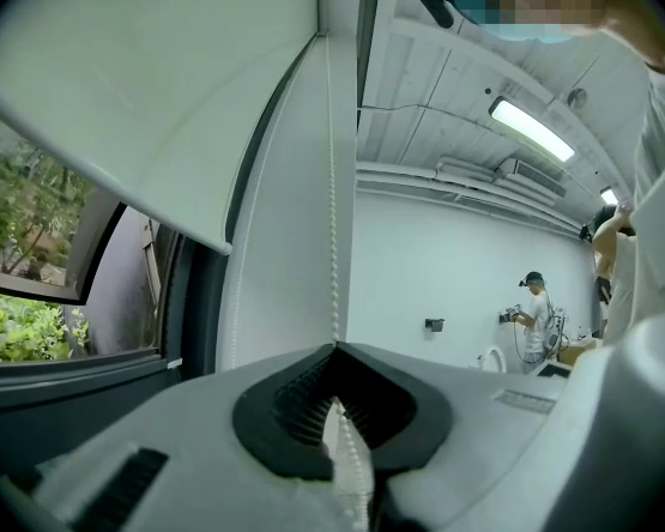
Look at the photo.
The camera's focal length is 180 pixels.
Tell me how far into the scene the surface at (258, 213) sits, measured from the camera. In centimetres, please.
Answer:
Maybe 32.4 cm.
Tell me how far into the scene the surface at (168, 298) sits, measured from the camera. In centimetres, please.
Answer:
Maybe 21.2 cm.
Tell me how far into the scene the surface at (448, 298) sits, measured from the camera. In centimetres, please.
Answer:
Maybe 179.1 cm.
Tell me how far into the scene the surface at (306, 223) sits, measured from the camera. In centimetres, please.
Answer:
Maybe 32.0 cm.
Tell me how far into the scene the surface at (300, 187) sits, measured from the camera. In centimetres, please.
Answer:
Maybe 33.5 cm.
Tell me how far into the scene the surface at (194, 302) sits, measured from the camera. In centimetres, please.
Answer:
Maybe 25.3 cm.
